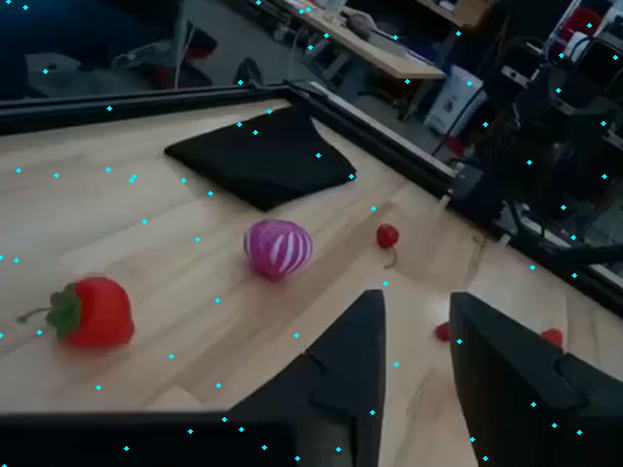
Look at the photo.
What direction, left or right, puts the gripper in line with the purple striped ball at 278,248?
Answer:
left
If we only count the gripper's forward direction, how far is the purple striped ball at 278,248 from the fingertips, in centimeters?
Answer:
25.6 cm
